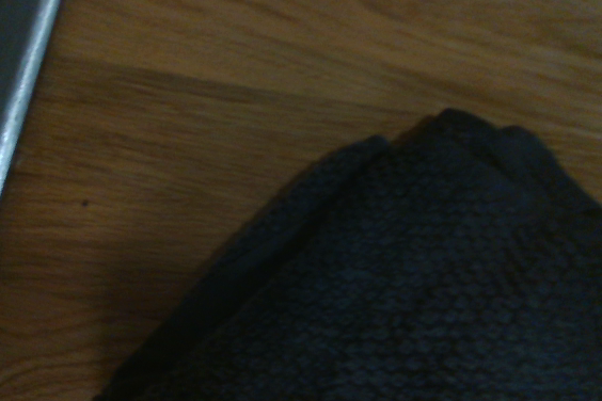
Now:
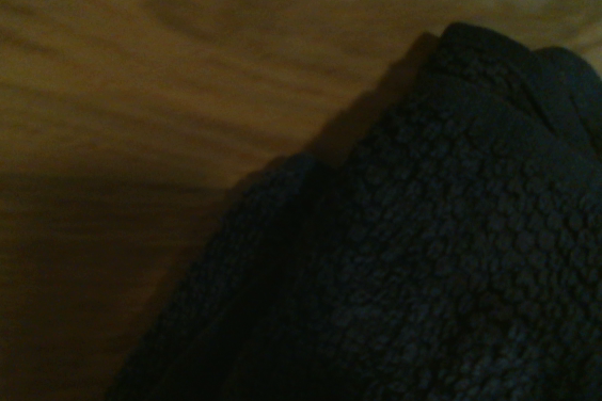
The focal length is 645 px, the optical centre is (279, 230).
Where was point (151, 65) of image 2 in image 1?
[374, 24]
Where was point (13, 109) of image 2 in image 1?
[280, 45]
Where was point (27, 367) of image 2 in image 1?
[263, 208]
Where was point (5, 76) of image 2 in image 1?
[279, 24]
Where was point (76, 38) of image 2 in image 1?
[328, 4]
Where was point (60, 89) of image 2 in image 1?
[312, 35]
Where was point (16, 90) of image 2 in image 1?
[284, 33]
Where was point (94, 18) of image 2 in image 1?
out of view
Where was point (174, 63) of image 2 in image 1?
[390, 24]
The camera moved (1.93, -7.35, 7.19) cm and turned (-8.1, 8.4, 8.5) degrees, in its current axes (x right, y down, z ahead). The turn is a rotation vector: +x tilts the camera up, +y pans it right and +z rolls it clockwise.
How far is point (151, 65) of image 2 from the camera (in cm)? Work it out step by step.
In image 1: (374, 24)
Lens distortion: small
Corrected for the turn = (374, 24) rotated by (8.1, -8.4, -8.5) degrees = (242, -85)
Parallax in y = -85 - 65 = -150 px
Pixels from centre = -85 - 230 = -315 px
Depth = (focal length × move down - pixels from centre × move ahead) / parallax = (645 × (-7.35) - (-315) × 7.19) / (-150) = (-4740.75 - (-2264.85)) / (-150) = -2475.9 / (-150) = 16.5 cm
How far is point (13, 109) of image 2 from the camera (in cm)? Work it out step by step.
In image 1: (280, 45)
Lens distortion: small
Corrected for the turn = (280, 45) rotated by (8.1, -8.4, -8.5) degrees = (146, -53)
Parallax in y = -53 - 109 = -162 px
Pixels from centre = -53 - 230 = -283 px
Depth = (focal length × move down - pixels from centre × move ahead) / parallax = (645 × (-7.35) - (-283) × 7.19) / (-162) = (-4740.75 - (-2034.77)) / (-162) = -2705.98 / (-162) = 16.7 cm
